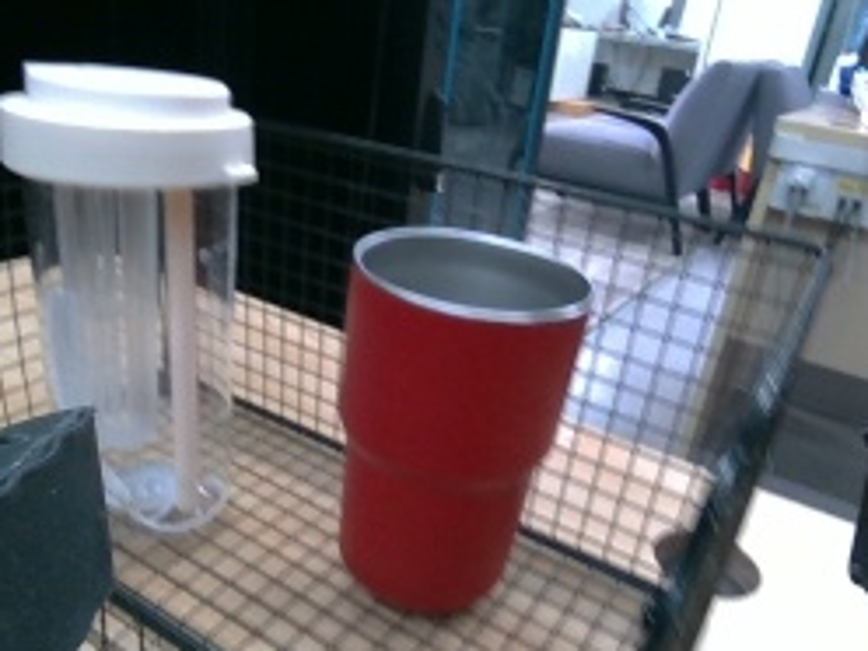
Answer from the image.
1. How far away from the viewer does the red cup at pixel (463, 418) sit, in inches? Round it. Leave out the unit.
10
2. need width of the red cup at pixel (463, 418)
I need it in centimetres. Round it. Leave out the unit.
8
